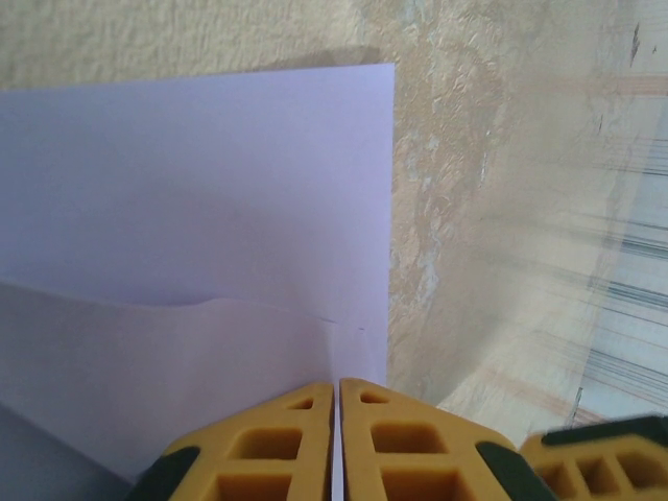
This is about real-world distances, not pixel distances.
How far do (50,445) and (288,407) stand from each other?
3.8cm

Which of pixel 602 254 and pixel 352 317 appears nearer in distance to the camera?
pixel 352 317

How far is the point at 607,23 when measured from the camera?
0.211 metres

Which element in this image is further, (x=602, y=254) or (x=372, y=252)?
(x=602, y=254)

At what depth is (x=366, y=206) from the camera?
90 millimetres

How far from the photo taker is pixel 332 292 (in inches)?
3.48

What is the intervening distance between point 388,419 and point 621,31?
28.1 centimetres

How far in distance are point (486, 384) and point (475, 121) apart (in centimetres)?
14.2

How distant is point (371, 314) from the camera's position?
4.03 inches

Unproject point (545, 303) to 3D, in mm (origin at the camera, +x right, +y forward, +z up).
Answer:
(142, 265, -36)

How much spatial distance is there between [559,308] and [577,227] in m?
0.069

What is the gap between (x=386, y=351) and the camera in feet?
0.371

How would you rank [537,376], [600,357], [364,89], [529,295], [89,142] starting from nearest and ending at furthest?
[89,142] → [364,89] → [529,295] → [537,376] → [600,357]

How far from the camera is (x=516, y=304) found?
0.211 meters

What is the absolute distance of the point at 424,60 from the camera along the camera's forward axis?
0.307 feet

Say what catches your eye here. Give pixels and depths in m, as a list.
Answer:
- paper (303,188): 0.074 m

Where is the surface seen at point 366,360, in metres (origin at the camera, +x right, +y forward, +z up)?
(0.010, 0.106, -0.029)

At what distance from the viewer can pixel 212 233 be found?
2.45 inches
